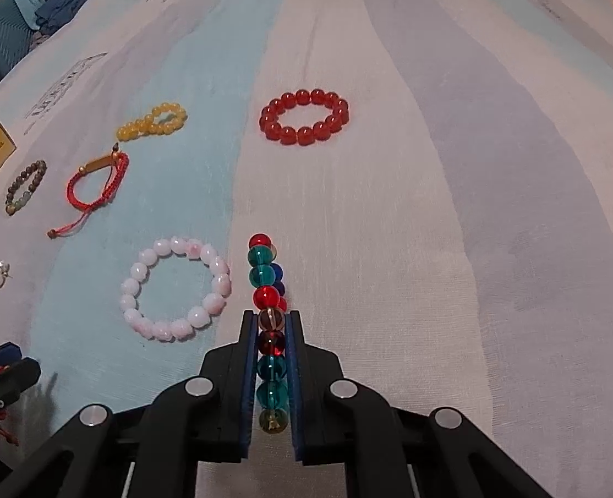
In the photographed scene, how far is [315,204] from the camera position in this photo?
0.715 feet

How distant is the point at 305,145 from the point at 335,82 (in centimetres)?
10.1

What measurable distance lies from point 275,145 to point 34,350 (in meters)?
0.238

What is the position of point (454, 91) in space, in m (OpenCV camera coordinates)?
(0.147, -0.149, 0.281)

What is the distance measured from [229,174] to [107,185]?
0.367 ft

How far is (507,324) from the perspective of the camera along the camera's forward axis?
164 mm

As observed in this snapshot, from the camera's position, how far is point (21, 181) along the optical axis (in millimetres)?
266

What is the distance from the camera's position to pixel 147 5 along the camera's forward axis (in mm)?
645

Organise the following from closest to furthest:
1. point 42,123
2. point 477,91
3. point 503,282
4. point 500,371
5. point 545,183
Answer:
point 500,371 < point 503,282 < point 545,183 < point 477,91 < point 42,123

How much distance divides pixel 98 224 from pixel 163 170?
0.225 feet

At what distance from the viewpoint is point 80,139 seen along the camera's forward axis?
0.967 ft

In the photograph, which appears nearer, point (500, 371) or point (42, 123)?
point (500, 371)

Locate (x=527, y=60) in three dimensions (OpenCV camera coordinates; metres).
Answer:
(0.301, -0.242, 0.326)

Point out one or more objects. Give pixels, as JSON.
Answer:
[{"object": "bracelet", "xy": [268, 316]}]

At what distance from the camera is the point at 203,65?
14.13 inches

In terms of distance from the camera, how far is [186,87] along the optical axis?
0.327m

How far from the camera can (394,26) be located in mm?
391

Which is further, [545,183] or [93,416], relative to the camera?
[545,183]
